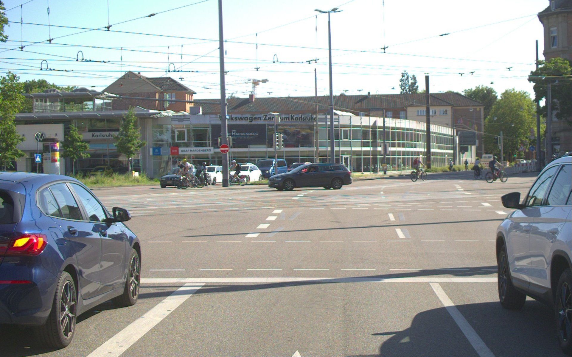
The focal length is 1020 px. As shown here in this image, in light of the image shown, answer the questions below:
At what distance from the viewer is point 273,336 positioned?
936cm

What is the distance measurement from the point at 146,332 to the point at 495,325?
133 inches

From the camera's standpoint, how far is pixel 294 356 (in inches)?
328

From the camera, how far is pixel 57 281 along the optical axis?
26.1 feet

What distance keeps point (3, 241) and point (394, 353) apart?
3.30 meters

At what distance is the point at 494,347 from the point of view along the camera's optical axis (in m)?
8.80

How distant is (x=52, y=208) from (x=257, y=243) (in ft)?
41.5

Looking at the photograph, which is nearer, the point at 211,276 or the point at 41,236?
the point at 41,236

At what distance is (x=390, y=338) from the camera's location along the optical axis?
9.30 m

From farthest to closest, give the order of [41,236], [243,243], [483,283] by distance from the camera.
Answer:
[243,243] > [483,283] > [41,236]

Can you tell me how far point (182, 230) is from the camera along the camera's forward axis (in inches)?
964

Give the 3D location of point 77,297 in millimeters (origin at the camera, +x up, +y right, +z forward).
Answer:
(-978, -1662, 8224)

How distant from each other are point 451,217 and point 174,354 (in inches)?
841

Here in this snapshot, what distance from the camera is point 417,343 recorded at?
354 inches

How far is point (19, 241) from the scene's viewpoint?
25.6 feet

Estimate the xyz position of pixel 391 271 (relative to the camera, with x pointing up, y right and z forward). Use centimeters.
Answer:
(-142, 157, 1504)

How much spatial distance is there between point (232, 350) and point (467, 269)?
750cm

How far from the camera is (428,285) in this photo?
43.6 feet

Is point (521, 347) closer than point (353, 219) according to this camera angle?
Yes

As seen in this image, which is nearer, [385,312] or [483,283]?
[385,312]

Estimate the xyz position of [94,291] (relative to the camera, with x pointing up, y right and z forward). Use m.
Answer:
(-1.23, -2.01, 10.83)

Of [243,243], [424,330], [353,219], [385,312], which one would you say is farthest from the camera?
[353,219]

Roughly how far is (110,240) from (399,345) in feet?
9.39
